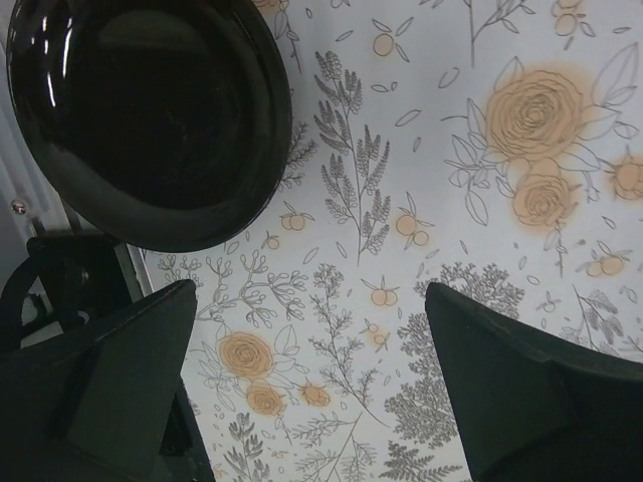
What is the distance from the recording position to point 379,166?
0.203m

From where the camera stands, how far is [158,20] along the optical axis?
179 mm

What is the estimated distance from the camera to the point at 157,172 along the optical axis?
0.213m

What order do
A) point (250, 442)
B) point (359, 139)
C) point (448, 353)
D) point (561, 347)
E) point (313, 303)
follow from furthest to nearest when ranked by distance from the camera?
point (250, 442) → point (313, 303) → point (359, 139) → point (448, 353) → point (561, 347)

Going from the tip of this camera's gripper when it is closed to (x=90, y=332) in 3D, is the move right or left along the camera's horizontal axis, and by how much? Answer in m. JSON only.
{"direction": "left", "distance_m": 0.053}

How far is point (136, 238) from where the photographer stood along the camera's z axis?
0.225 metres

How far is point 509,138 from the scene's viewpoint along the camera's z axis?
0.611 feet

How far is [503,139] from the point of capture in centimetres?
18.7

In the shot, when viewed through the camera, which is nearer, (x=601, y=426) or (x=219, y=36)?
(x=601, y=426)

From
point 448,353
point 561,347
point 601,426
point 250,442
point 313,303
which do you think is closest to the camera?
point 601,426

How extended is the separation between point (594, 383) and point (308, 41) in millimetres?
177

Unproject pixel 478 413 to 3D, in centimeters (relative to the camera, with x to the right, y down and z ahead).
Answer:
(4.4, 4.5, 10.4)

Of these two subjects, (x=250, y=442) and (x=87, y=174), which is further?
(x=250, y=442)

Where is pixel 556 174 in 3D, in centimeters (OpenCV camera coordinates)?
(11.7, -3.4, 18.9)

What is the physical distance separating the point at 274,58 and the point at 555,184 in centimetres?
14.6

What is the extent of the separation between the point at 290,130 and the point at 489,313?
124mm

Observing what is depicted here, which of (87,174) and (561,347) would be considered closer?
(561,347)

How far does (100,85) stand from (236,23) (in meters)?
0.082

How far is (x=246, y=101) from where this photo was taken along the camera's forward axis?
0.188 meters

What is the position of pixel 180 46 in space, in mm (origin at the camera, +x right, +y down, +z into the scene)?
(-63, -94, 185)

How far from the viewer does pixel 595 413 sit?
6.1 cm

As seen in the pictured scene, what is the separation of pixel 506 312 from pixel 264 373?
0.161 m

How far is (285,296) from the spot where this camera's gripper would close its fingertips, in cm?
9.8

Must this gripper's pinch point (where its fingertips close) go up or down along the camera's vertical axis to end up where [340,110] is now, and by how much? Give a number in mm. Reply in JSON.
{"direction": "up", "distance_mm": 84}

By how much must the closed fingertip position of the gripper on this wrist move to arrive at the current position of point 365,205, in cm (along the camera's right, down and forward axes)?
(2.9, -3.9, 6.3)

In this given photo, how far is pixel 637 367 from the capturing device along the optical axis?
0.244ft
